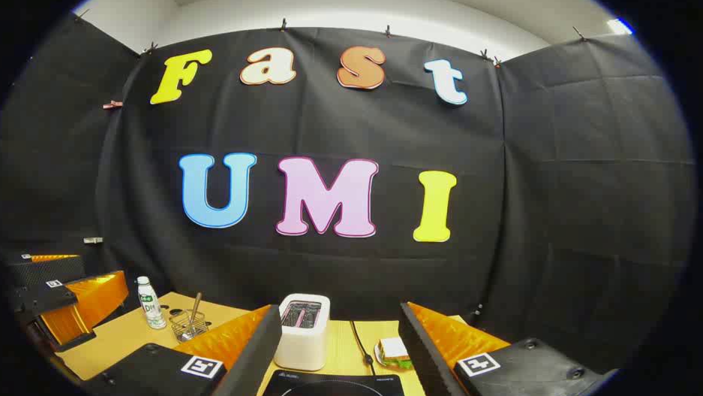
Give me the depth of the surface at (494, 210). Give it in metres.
Its depth is about 1.012 m.
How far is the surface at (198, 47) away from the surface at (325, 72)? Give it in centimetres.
It's about 73.7 cm.
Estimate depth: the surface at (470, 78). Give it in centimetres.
That's 106.0 cm.
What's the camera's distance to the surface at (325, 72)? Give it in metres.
Roughly 0.977 m from the viewpoint.
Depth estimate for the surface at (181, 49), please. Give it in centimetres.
Roughly 81.9 cm.
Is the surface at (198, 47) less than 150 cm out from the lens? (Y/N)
Y.
